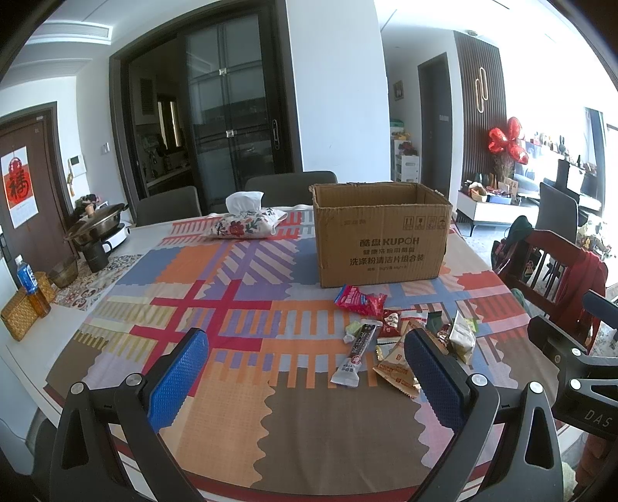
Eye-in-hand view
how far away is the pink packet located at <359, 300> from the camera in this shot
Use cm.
The camera is 35 centimeters from the pink packet located at <359, 300>.
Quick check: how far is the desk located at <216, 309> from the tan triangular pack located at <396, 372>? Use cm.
Looks like 31 centimeters.
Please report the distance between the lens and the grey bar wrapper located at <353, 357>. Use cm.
That's 27 centimeters.
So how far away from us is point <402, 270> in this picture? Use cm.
The camera is 39 centimeters from point <402, 270>.
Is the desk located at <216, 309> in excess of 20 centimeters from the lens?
Yes.
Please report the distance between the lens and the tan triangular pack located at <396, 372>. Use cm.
It's roughly 25 centimeters from the lens.
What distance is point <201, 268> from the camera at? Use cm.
Its depth is about 52 centimeters.
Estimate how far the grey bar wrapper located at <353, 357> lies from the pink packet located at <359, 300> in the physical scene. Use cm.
They're about 10 centimeters apart.
